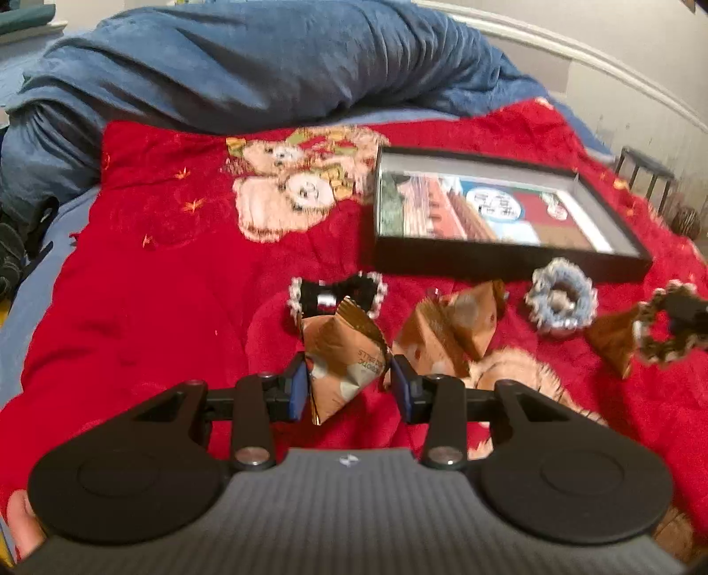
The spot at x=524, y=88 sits 69.9 cm from the camera.
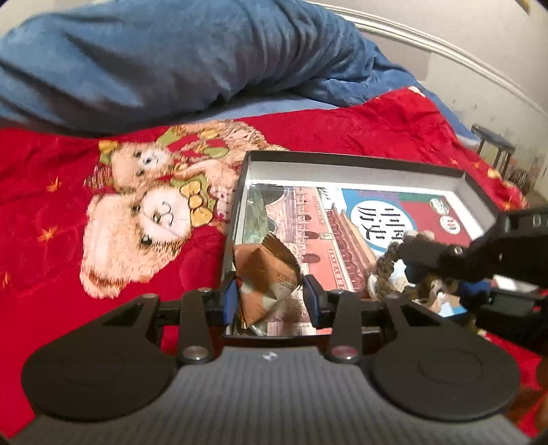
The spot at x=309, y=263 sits 21.1 cm from the camera.
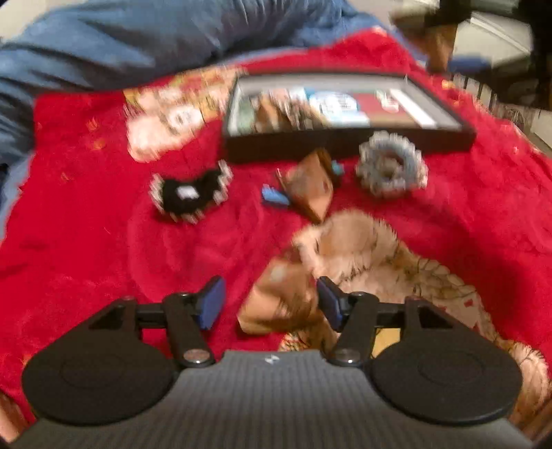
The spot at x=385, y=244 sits 18.8 cm from the camera.
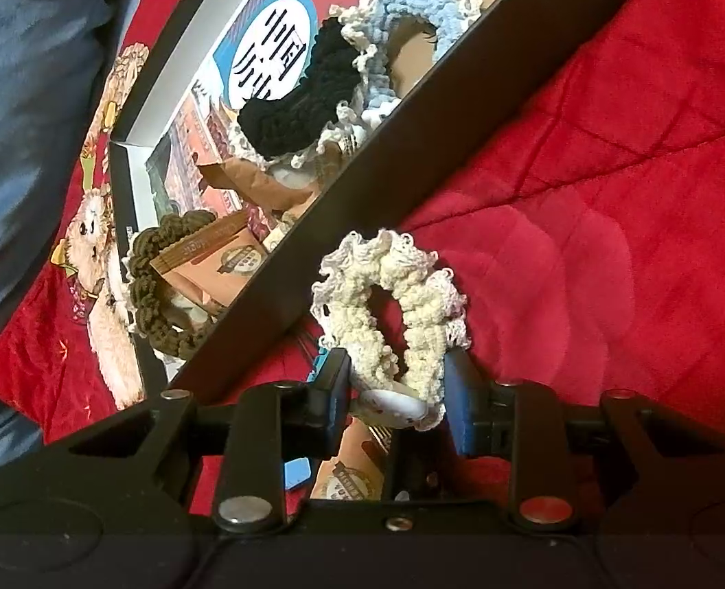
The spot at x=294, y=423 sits 10.1 cm from the camera.
